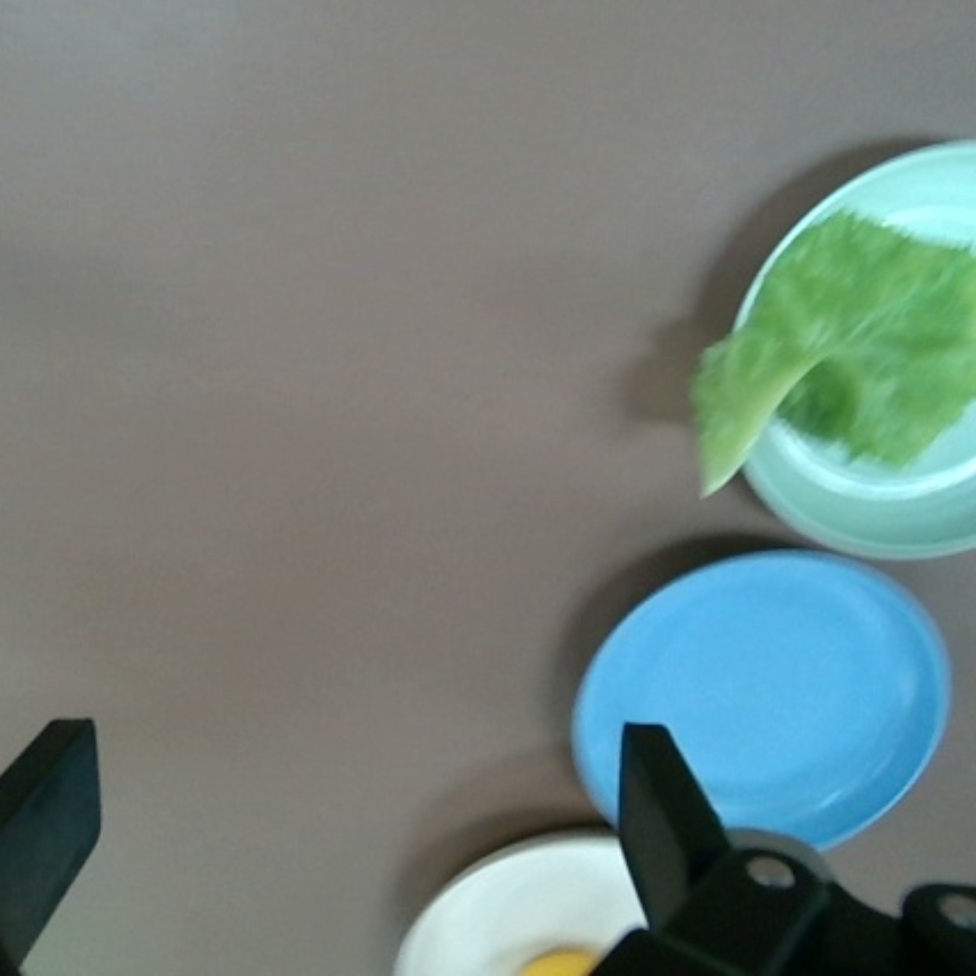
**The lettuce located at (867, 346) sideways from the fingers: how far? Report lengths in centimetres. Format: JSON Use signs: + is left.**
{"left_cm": -22.2}

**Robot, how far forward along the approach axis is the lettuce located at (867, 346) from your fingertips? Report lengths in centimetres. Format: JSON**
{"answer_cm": 25.7}

